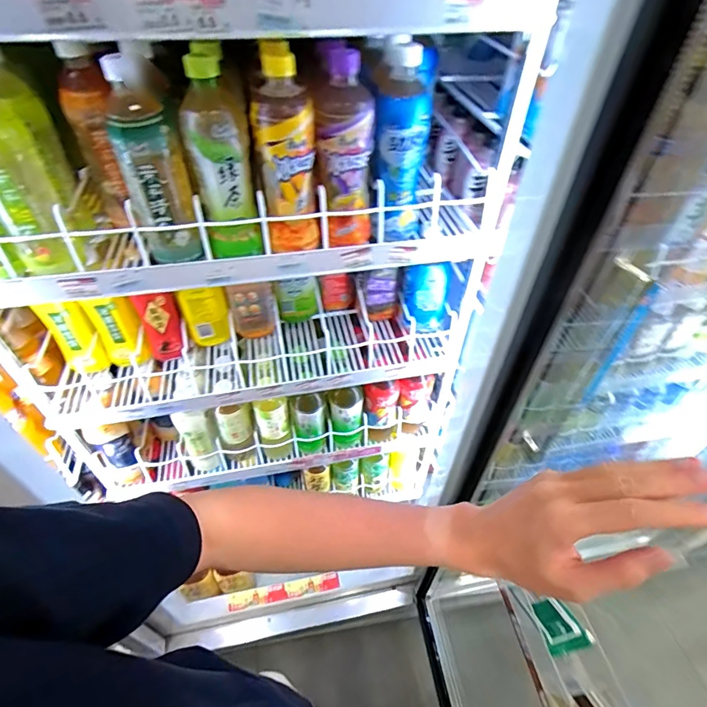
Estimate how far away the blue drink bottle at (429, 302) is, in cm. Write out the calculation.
Edge pixels: (425, 264), (425, 333)
Physical size ≈ 12.5 cm
Size in pixels = 333 − 264 = 69 px
Focal length ≈ 420 px
Depth = focal length × physical size / size in pixels = 420 × 12.5 / 69 = 76.1 cm
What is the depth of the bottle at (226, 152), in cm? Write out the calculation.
Edge pixels: (197, 50), (243, 256)
Physical size ≈ 24.8 cm
Size in pixels = √((243 − 197)² + (256 − 50)²) = 211 px
Depth = focal length × physical size / size in pixels = 420 × 24.8 / 211 = 49.4 cm
